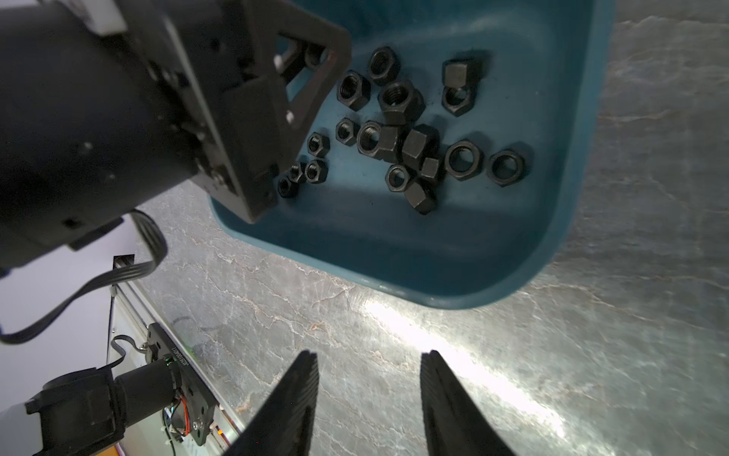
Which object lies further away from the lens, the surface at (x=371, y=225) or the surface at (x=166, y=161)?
The surface at (x=371, y=225)
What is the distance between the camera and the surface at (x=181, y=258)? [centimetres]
37 centimeters
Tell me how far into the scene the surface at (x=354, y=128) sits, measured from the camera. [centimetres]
20 centimeters
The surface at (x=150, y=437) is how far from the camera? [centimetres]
44 centimeters
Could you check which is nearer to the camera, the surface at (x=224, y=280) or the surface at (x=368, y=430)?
The surface at (x=368, y=430)
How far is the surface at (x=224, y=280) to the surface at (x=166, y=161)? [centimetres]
27 centimeters
